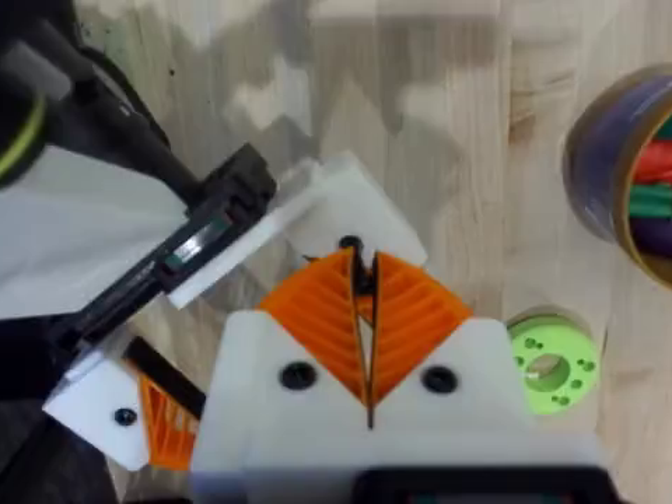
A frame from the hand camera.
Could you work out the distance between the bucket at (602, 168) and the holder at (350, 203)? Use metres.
0.196
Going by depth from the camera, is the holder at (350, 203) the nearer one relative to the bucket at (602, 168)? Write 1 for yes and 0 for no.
1
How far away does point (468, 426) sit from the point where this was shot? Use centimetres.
12.5
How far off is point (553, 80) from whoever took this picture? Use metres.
0.351
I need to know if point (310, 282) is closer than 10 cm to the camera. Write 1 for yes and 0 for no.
0
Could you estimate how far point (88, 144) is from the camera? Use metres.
0.177
